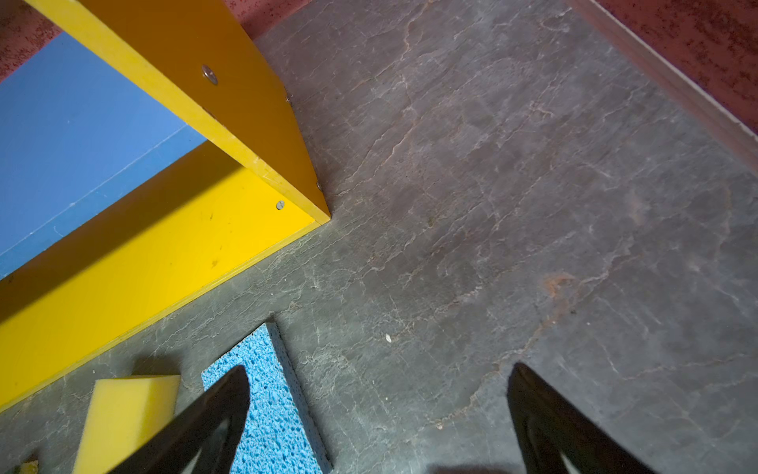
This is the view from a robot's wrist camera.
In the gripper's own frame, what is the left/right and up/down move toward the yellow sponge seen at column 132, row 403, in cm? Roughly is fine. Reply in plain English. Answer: The alignment correction needed for the yellow sponge seen at column 132, row 403 in the tool frame is 21 centimeters to the left and 14 centimeters down.
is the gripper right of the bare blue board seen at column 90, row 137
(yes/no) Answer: Yes.
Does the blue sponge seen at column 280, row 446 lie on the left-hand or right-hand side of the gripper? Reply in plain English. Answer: To center on the blue sponge seen at column 280, row 446, the arm must translate left.
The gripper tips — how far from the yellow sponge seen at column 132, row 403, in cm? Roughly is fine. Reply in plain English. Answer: Right now, the yellow sponge seen at column 132, row 403 is 27 centimeters from the gripper tips.
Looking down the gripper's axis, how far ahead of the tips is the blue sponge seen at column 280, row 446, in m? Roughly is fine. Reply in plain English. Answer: Ignoring sideways offset, the blue sponge seen at column 280, row 446 is ahead of the fingertips along the gripper's pointing direction by 0.05 meters.
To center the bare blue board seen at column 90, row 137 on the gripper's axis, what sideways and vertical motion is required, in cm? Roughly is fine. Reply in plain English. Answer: The sideways and vertical offset from the gripper's axis to the bare blue board seen at column 90, row 137 is 17 centimeters to the left and 6 centimeters up.
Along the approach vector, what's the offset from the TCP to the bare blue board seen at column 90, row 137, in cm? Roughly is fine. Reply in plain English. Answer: Depth-wise, along the approach, the bare blue board seen at column 90, row 137 lies in front of the fingers by 10 centimeters.
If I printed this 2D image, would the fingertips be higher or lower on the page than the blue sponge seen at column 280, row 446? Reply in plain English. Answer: In the 2D image, the fingertips appear higher than the blue sponge seen at column 280, row 446.
